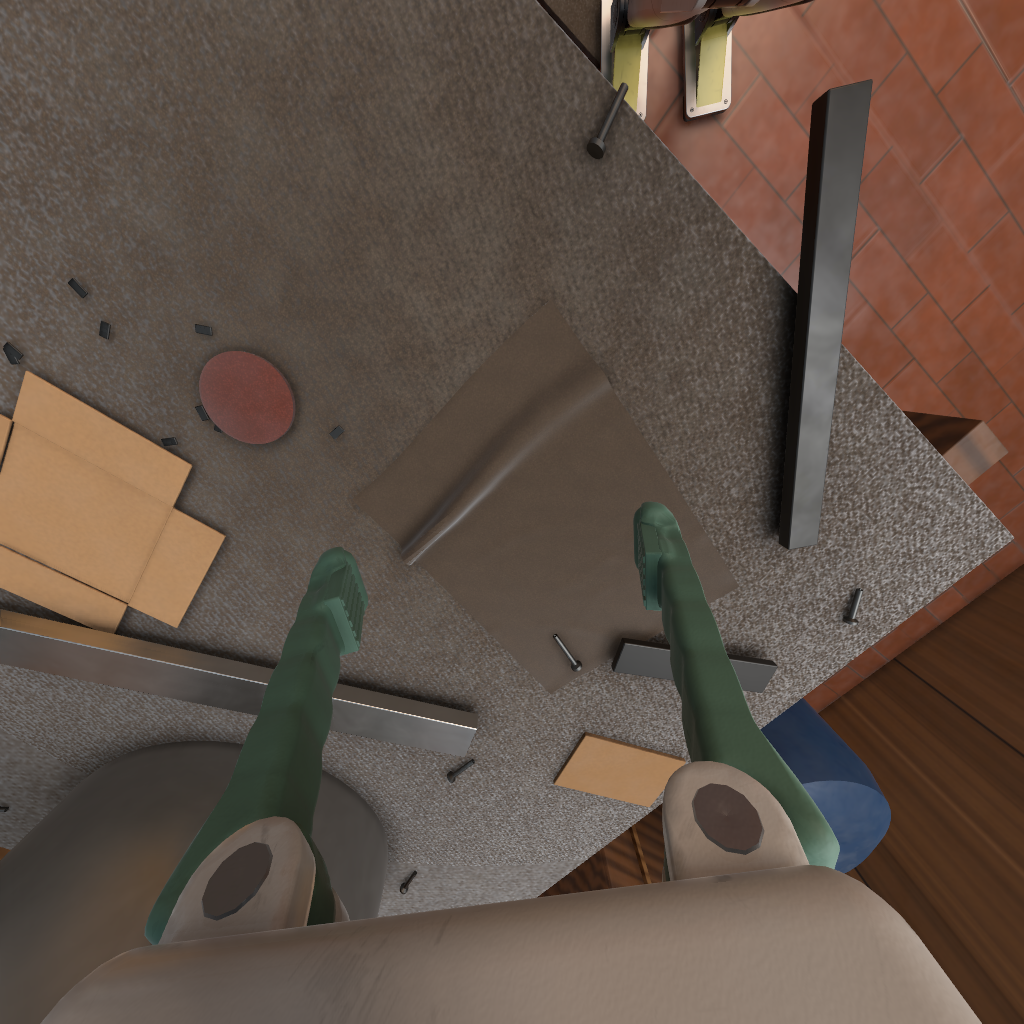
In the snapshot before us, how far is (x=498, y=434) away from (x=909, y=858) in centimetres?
201.0

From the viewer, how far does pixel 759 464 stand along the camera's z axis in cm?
42.9

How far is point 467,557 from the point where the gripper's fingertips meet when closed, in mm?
291

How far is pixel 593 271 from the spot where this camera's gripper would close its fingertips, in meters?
0.315

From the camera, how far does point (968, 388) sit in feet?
3.852

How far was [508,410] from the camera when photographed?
397 millimetres

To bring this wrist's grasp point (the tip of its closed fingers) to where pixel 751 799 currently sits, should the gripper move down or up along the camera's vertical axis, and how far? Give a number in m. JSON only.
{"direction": "down", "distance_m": 0.025}

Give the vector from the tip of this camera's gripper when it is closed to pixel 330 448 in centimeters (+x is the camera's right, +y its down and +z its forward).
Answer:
(-18.9, -8.9, 23.2)

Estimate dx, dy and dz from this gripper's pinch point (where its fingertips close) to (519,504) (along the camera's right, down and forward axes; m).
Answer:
(0.016, -0.029, 0.261)

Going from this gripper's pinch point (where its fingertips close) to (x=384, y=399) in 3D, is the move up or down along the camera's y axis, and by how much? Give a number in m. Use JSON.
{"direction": "up", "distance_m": 0.137}

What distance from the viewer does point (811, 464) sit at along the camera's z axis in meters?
0.397

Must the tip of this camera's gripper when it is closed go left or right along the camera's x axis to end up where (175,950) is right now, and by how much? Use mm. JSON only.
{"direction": "left", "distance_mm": 34}

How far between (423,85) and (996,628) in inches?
89.72

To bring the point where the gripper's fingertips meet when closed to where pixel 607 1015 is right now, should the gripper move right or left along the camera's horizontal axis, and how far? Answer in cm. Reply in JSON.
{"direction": "right", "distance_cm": 1.6}

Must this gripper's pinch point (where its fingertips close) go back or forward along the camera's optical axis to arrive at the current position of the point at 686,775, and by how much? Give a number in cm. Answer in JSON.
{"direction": "back", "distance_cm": 11.2}

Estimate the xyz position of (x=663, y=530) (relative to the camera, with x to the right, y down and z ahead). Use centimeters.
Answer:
(6.0, 0.7, 14.9)

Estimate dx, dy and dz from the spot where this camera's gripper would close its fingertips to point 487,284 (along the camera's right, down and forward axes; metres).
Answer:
(-0.016, -0.234, 0.179)

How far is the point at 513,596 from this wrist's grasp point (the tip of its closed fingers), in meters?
0.320

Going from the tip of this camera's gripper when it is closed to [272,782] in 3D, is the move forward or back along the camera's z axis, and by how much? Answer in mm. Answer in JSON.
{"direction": "back", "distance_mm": 99}

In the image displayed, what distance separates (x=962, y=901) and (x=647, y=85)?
242.0 centimetres
